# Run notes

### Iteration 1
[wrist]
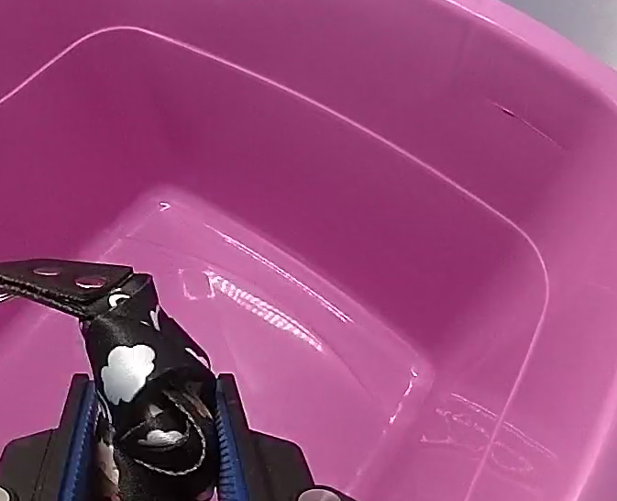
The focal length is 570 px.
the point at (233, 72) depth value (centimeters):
22
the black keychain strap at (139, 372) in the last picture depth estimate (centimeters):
10
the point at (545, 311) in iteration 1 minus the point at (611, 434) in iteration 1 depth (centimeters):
8

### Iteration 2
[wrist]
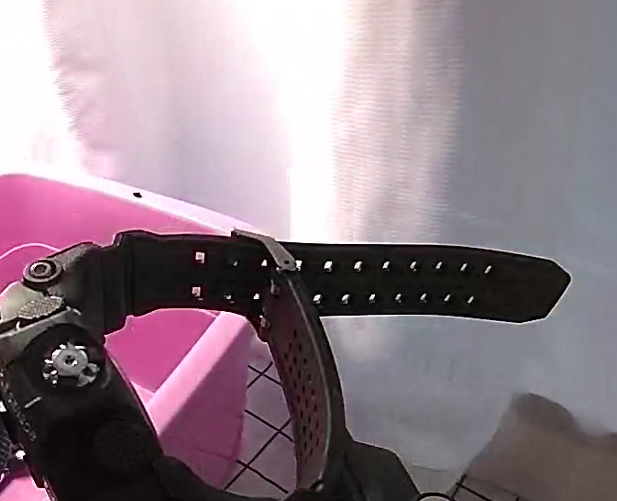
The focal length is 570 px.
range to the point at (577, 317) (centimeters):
30
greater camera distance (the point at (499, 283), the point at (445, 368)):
point at (445, 368)

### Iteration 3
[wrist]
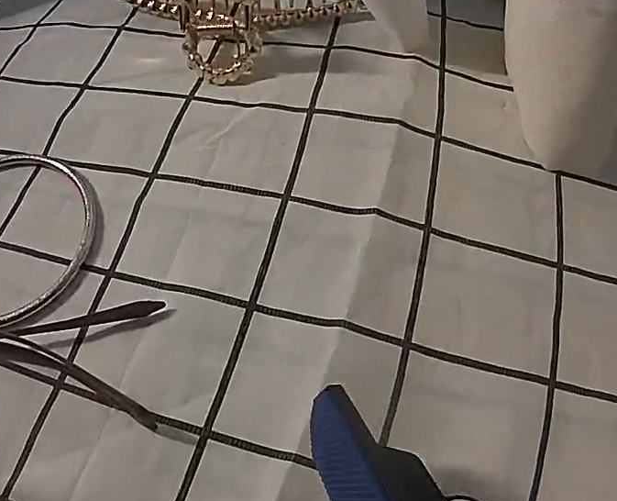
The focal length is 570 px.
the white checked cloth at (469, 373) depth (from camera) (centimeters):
16
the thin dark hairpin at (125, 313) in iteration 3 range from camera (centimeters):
16
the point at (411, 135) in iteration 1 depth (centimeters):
19
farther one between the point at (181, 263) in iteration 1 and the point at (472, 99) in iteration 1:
point at (181, 263) in iteration 1
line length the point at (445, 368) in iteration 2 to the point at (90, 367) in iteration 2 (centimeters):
22
